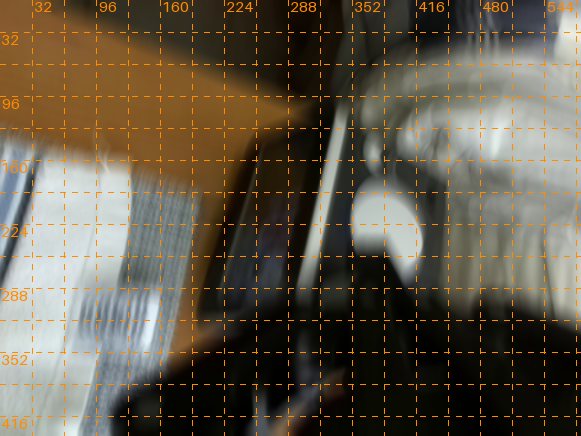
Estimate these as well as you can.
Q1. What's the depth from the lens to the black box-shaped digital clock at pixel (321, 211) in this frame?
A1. 18 cm

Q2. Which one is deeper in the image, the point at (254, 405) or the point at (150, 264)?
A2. the point at (150, 264)

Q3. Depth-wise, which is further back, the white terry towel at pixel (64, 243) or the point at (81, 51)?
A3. the point at (81, 51)

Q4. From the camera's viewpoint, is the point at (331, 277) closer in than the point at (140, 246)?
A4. yes

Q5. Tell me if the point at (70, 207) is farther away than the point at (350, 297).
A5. yes

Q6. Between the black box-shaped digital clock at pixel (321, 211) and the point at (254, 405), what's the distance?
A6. 9 cm

